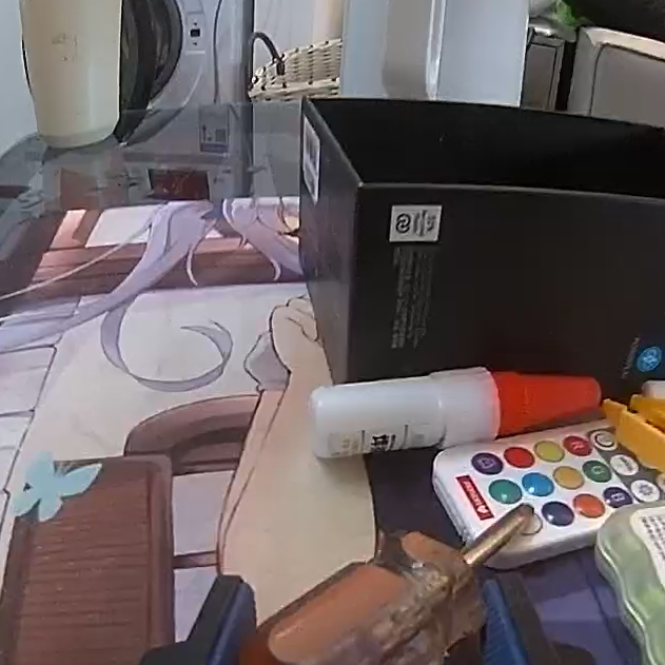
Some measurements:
Tell me how wide the bottle @ column 447, row 406 is. No need to be exact.
Around 2 centimeters
Of the two, the black box @ column 458, row 235 and the woven basket @ column 300, row 69, which one is farther back?
The woven basket
Please identify which of the screwdriver @ column 371, row 634 and the bottle @ column 447, row 406 is nearest the camera.
The screwdriver
